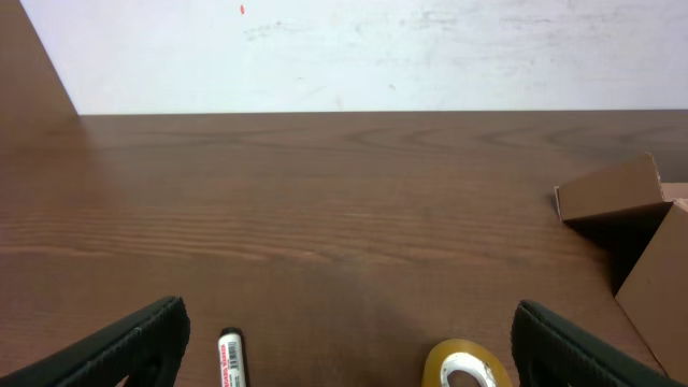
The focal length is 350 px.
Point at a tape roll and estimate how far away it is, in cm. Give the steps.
Position in the image: (459, 360)
Edges: (426, 362), (500, 362)
Size in pixels = 500 − 426 = 74 px
Actual size ≈ 4.7 cm
Distance from the camera = focal length × actual size / size in pixels = 350 × 4.7 / 74 = 22.2 cm
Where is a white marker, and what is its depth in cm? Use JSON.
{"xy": [230, 344], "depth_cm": 25.0}
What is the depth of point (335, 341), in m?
0.263
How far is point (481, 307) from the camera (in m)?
0.281
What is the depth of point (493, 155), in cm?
47.4
